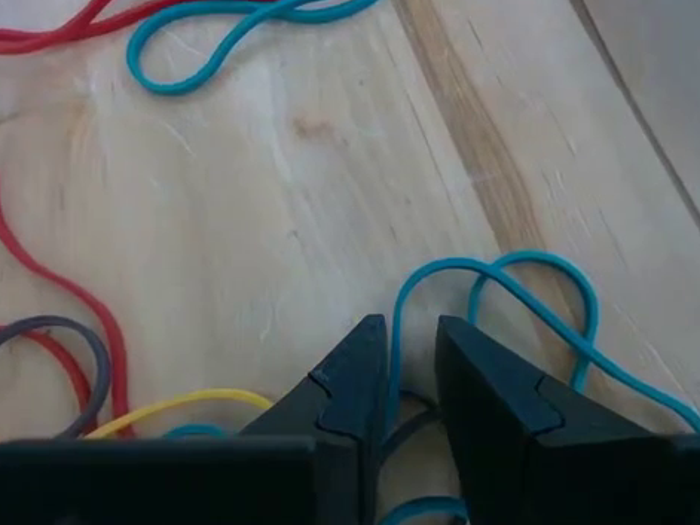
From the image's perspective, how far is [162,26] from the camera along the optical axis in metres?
0.139

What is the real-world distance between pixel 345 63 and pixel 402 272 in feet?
0.194

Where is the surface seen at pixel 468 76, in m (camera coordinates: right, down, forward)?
(0.031, -0.048, 0.123)

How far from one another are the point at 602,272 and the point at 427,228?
41 millimetres

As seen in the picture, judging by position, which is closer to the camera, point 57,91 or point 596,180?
point 596,180

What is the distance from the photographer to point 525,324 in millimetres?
106

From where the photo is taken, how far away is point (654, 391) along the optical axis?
0.317ft

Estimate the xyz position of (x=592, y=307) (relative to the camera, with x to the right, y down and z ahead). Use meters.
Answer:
(0.053, 0.010, 0.103)

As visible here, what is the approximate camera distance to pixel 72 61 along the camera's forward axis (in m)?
0.141

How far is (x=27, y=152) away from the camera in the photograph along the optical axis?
0.444 ft

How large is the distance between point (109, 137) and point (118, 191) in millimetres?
16

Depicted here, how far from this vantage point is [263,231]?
0.120 meters

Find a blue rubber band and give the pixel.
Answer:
(531, 304)

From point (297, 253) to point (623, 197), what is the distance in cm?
7.8

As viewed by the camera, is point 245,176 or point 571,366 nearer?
point 571,366

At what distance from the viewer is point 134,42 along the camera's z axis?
0.448 ft

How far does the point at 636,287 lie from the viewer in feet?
0.342
